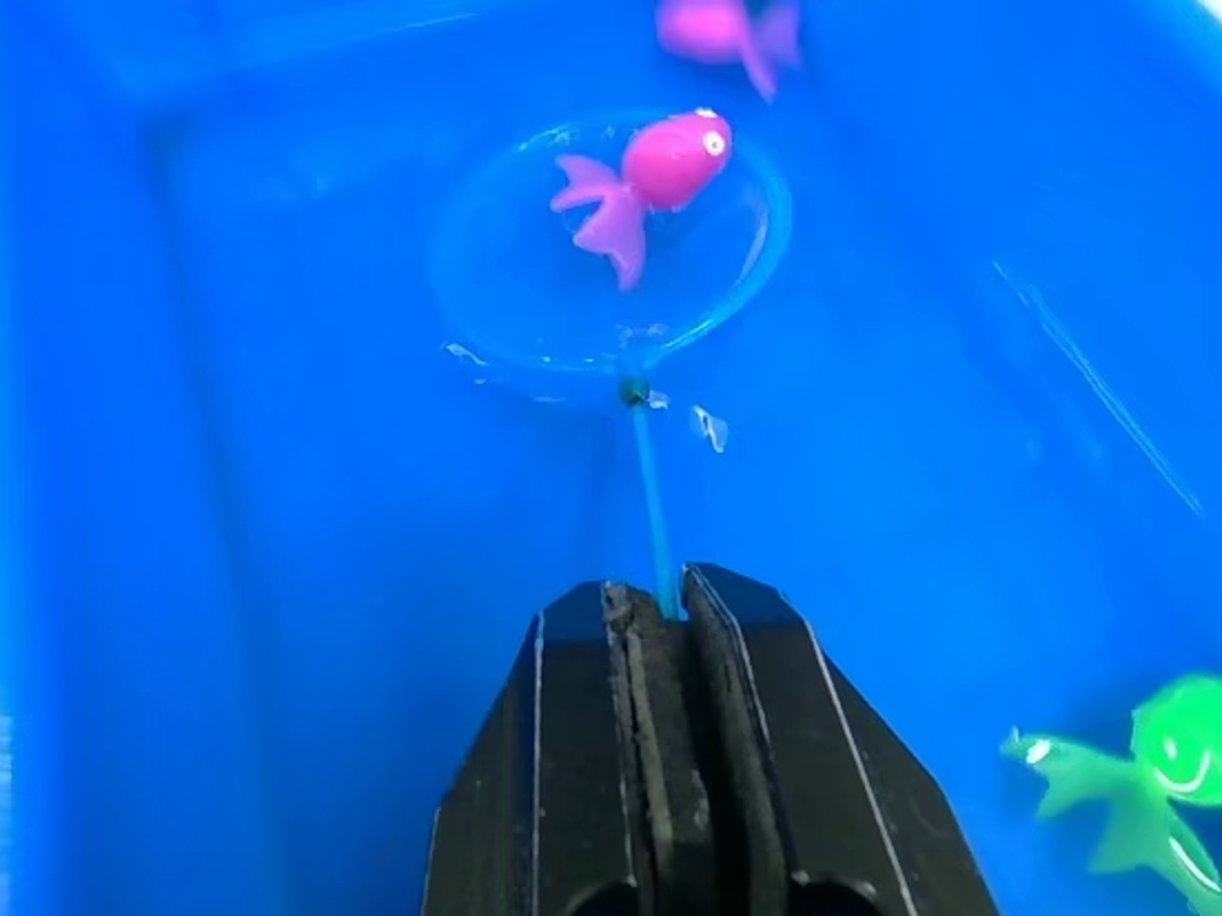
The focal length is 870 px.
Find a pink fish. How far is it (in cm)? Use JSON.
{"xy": [677, 154], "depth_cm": 15.9}
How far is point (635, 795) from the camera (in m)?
0.060
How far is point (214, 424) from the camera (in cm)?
16.7
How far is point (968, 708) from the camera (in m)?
0.144
